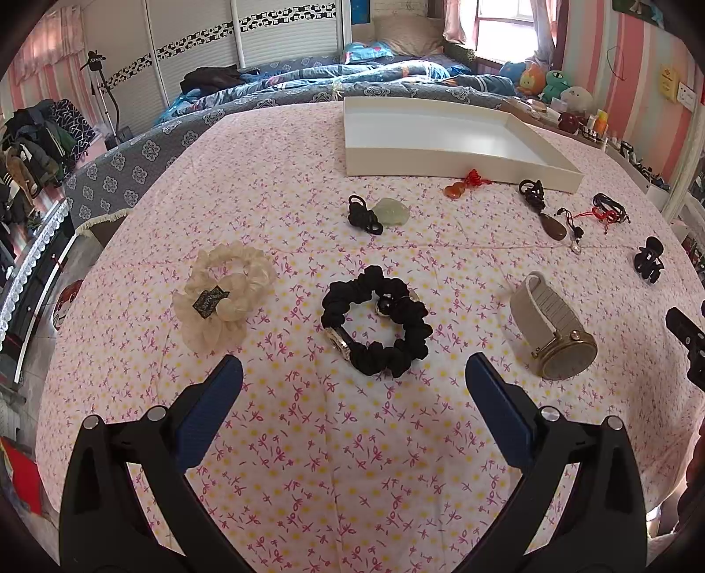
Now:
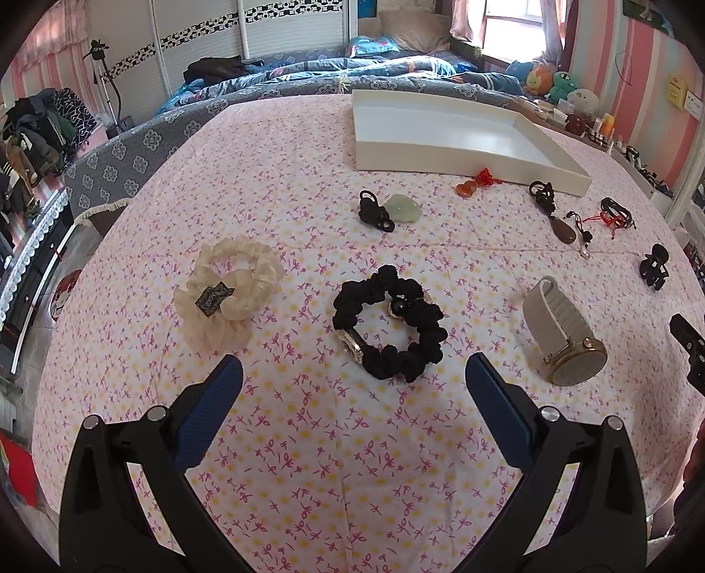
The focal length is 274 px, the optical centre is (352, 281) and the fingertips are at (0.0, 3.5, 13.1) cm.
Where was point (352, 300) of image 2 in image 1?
[340, 299]
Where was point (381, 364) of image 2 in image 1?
[368, 360]
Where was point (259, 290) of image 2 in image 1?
[252, 292]
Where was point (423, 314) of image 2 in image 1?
[409, 312]
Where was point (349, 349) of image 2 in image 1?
[337, 346]
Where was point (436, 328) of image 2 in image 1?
[422, 324]
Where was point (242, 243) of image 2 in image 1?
[237, 249]
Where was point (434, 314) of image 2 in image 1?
[418, 311]
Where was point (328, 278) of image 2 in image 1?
[318, 280]
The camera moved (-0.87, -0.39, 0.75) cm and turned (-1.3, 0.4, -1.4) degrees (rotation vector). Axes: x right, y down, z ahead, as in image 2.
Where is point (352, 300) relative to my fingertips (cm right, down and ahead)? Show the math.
Same point in image 1: (340, 299)
Lens distortion: small
Corrected for the turn = (340, 299) rotated by (1.3, -0.4, 1.4) degrees = (338, 292)
Shift in x = 338 - 352 = -14 px
Pixels from centre = 338 - 352 = -14 px
Depth = (focal length * move right - pixels from centre * move ahead) / shift = (274 * (-0.87) - (-14) * 0.75) / (-14) = (-238.38 - (-10.5)) / (-14) = -227.88 / (-14) = 16.3 cm
Right of the camera = (x - centre x) * depth / focal length = (352 - 352) * 16.3 / 274 = 0.0 cm
Down from the camera = (y - centre y) * depth / focal length = (300 - 281) * 16.3 / 274 = 1.1 cm
From the fingertips = (right, down, depth) - fingertips = (0.0, 1.1, 16.3) - (0.0, 3.5, 13.1) = (0.0, -2.4, 3.2) cm
Would closing now pinch that exact spot? no
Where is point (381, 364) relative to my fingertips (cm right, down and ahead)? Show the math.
Same point in image 1: (368, 360)
Lens distortion: small
Corrected for the turn = (368, 360) rotated by (1.3, -0.4, 1.4) degrees = (364, 354)
Shift in x = 364 - 381 = -17 px
Pixels from centre = 364 - 352 = 12 px
Depth = (focal length * move right - pixels from centre * move ahead) / shift = (274 * (-0.87) - 12 * 0.75) / (-17) = (-238.38 - 9) / (-17) = -247.38 / (-17) = 14.6 cm
Right of the camera ≈ 1.6 cm
Down from the camera ≈ 4.6 cm
From the fingertips = (right, down, depth) - fingertips = (1.6, 4.6, 14.6) - (0.0, 3.5, 13.1) = (1.6, 1.1, 1.5) cm
Would closing now pinch that exact spot? maybe
